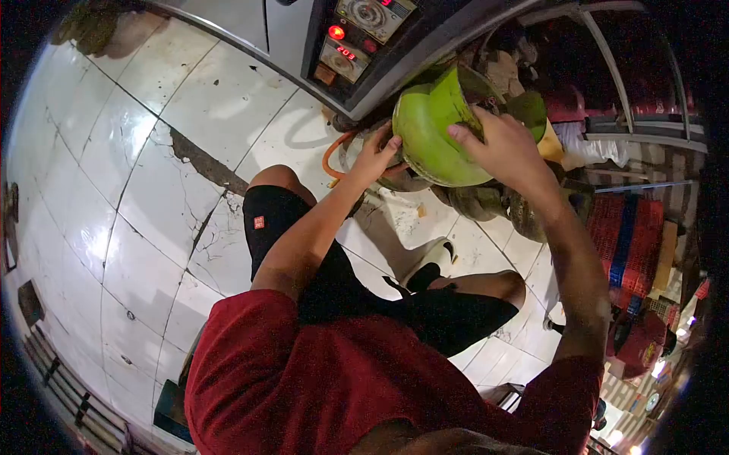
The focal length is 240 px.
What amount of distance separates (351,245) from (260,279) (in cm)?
48.5

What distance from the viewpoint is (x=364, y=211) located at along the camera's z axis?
2.703 ft

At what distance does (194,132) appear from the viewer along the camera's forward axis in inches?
24.06

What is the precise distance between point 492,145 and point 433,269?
0.68 m

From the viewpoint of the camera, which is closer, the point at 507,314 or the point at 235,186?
the point at 507,314

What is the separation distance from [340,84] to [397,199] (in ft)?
1.57

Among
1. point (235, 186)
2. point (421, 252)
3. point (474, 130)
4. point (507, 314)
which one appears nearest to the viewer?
point (474, 130)

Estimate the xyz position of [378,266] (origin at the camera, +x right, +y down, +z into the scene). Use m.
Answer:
(0.072, 0.162, 0.845)

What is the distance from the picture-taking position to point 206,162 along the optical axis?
25.13 inches

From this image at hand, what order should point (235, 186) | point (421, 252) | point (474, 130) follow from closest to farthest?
point (474, 130), point (235, 186), point (421, 252)

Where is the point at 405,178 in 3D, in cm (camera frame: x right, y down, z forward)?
(13.3, -12.3, 64.9)

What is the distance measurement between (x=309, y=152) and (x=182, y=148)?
46.0 centimetres

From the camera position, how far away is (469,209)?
763mm

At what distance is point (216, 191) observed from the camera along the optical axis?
66.7 centimetres

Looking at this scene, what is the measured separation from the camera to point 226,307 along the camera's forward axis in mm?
252

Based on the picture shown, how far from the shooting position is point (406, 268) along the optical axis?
0.90 meters

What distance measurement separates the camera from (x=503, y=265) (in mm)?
1089

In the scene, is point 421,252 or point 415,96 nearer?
point 415,96

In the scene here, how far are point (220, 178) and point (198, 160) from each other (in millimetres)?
108

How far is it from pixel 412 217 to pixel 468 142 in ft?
2.02

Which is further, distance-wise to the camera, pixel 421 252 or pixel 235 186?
pixel 421 252

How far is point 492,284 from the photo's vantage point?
0.50 m

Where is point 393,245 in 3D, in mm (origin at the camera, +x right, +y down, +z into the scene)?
(132, 87, 872)
